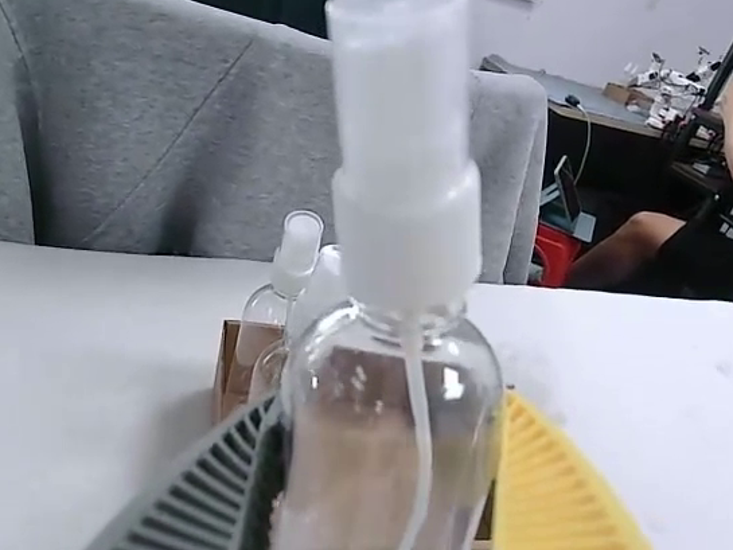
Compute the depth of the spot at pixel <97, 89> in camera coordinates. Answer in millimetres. 440
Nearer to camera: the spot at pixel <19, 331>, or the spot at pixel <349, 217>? spot at pixel <349, 217>
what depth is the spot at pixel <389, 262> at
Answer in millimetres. 89
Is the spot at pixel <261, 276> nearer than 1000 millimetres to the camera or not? Yep
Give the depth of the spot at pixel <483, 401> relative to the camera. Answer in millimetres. 100
